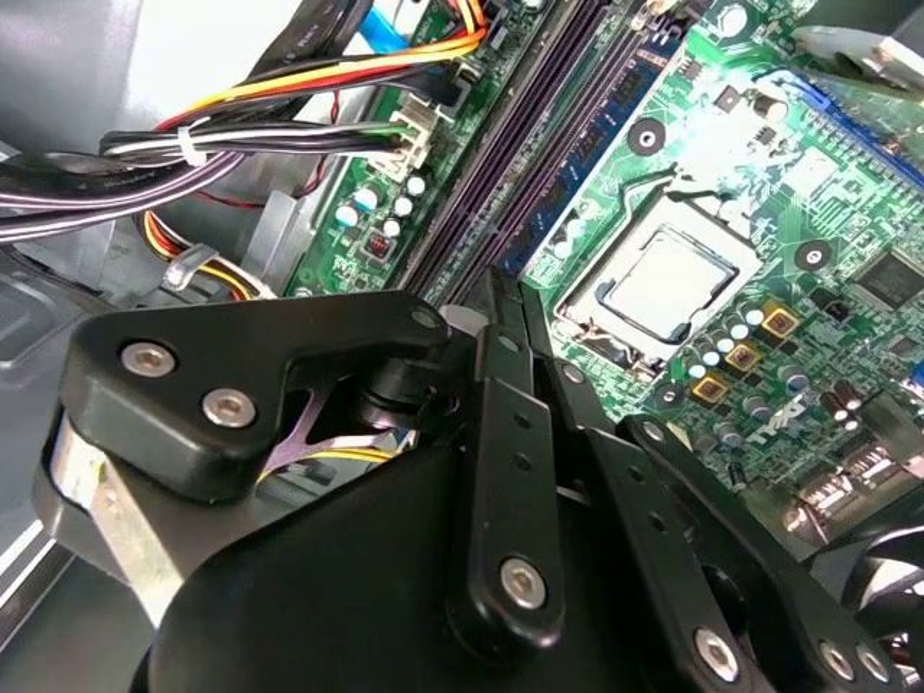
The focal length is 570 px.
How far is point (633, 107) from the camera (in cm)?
18.0
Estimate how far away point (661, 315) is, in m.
0.213
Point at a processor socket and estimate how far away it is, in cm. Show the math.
Position in the image: (674, 266)
Edge pixels: (611, 339), (717, 219)
Apparent size = √((717 − 611)² + (339 − 219)²) = 160 px
Real size ≈ 5.7 cm
Depth = focal length × real size ÷ apparent size = 570 × 5.7 ÷ 160 = 20.3 cm
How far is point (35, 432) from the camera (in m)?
0.139
